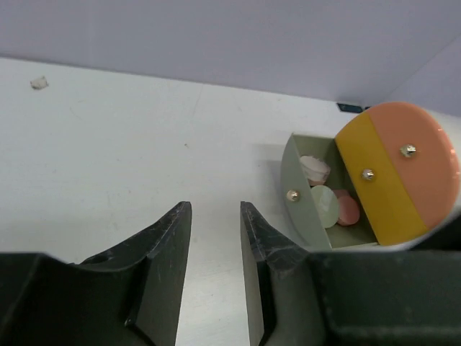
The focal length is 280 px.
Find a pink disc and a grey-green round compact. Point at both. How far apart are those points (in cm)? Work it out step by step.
Pink disc: pixel (348, 210), depth ≈ 49.9 cm
Grey-green round compact: pixel (325, 207), depth ≈ 49.5 cm
Gap in the image plane ≈ 4.4 cm
Depth gap = 49.9 - 49.5 = 0.4 cm
Straight-line distance = √(gap in the image plane² + depth gap²) = √(4.4² + 0.4²) = 4.4 cm
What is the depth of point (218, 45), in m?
0.550
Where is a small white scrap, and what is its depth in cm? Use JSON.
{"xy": [40, 83], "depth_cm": 46.9}
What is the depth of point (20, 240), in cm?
35.3
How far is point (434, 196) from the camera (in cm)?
38.9
